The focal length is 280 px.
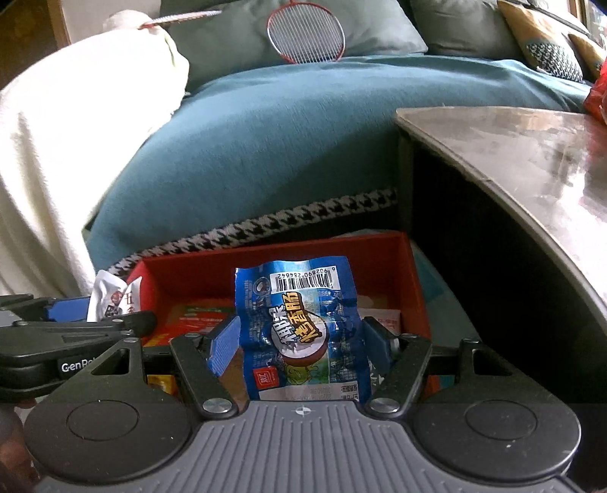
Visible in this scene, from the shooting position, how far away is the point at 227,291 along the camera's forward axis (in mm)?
292

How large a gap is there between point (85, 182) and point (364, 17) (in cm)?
82.0

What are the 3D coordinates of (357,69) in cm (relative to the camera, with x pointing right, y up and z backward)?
(11.0, 35.3, -44.5)

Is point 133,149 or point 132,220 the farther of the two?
point 133,149

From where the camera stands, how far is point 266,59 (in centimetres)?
58.7

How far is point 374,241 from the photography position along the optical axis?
0.23 m

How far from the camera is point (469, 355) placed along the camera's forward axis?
0.07 m

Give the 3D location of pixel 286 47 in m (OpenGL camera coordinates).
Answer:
(-0.033, 0.530, -0.579)

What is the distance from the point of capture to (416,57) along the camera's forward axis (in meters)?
0.44

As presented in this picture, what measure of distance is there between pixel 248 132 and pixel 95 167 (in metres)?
0.20

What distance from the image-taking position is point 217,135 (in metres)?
0.26

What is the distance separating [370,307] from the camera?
25.0 centimetres

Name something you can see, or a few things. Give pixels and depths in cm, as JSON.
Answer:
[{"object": "badminton racket", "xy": [305, 36], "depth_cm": 57.4}, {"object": "blue snack packet", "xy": [299, 322], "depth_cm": 13.2}, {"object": "white packet", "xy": [113, 299], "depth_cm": 17.9}]

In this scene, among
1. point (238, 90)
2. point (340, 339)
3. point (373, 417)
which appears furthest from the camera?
point (238, 90)

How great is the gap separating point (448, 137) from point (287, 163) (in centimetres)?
14.6

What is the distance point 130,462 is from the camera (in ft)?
0.11

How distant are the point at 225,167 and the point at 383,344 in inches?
8.58

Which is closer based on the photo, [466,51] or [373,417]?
[373,417]
